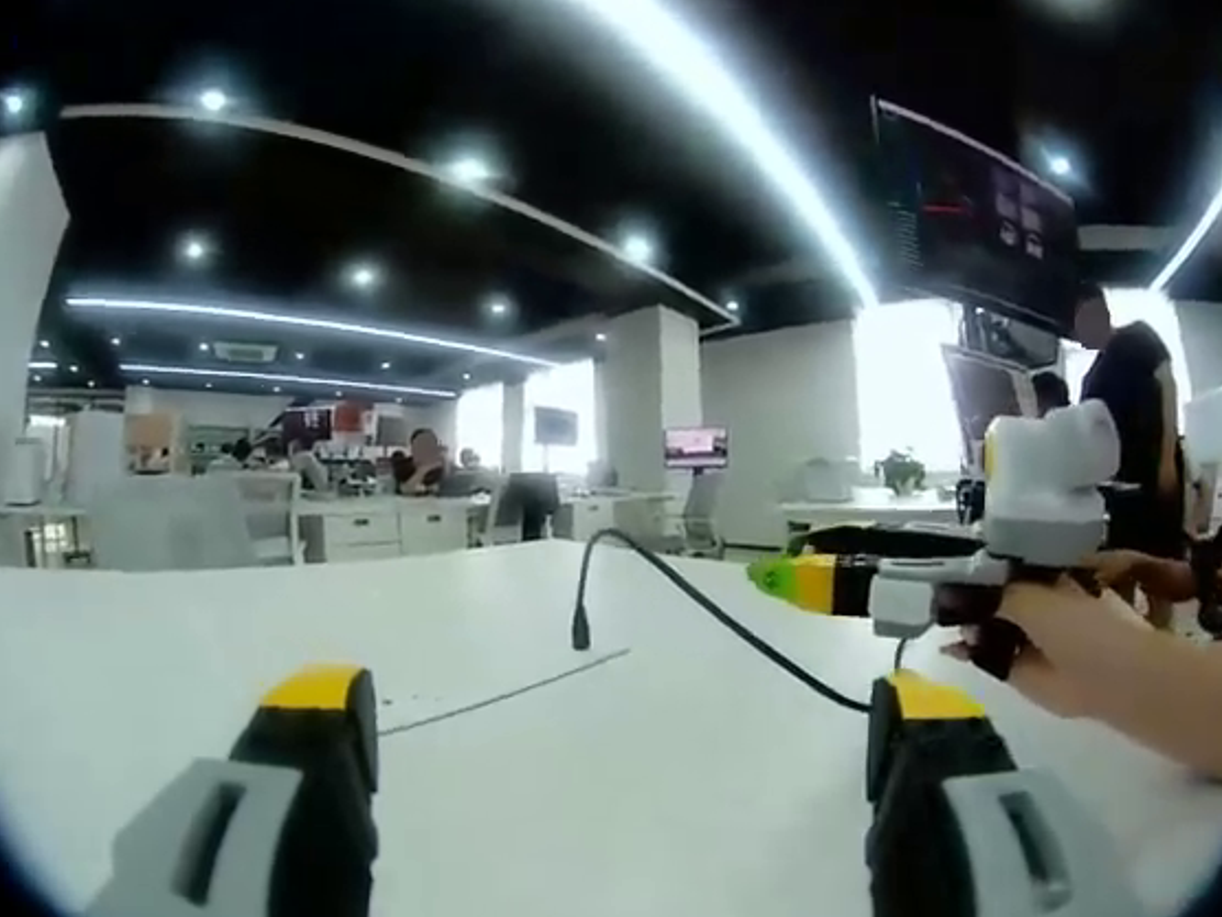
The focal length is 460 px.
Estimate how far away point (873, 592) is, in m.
0.183
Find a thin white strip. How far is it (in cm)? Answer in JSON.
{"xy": [519, 207], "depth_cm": 269.7}
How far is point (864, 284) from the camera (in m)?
3.469
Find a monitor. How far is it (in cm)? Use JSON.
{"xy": [700, 445], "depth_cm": 416.5}
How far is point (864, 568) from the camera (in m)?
0.191
